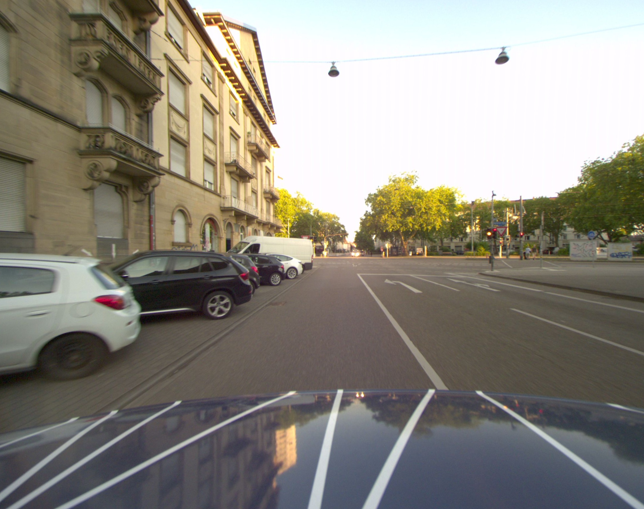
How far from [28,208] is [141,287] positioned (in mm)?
6084

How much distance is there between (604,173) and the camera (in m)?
42.1

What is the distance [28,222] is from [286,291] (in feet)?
26.6

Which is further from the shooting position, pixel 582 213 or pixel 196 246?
pixel 582 213

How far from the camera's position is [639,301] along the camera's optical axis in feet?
23.4

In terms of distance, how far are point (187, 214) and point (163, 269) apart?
1144cm

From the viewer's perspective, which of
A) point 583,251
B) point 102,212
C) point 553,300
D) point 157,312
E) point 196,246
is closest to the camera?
point 157,312

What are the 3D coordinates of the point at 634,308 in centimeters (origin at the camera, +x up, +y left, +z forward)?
(-150, -864, 683)

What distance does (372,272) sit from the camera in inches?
754

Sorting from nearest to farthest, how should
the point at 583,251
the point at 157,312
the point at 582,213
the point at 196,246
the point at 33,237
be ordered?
the point at 157,312 < the point at 33,237 < the point at 196,246 < the point at 583,251 < the point at 582,213

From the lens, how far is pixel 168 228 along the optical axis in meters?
14.5

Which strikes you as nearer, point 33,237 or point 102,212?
point 33,237

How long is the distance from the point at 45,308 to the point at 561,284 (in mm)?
15361

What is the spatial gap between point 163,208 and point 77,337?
12.3 metres

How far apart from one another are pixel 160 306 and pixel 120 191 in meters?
8.40

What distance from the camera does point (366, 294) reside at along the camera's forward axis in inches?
404

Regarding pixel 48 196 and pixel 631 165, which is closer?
pixel 48 196

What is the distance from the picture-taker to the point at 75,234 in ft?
31.9

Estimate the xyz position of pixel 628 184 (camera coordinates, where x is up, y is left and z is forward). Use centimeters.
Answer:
(1150, -5060, 4087)

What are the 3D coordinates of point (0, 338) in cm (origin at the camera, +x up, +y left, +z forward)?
(-88, 336, 310)

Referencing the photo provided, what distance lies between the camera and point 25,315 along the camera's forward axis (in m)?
3.22

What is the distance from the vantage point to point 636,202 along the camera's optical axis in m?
41.0

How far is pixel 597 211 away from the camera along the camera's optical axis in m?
45.9
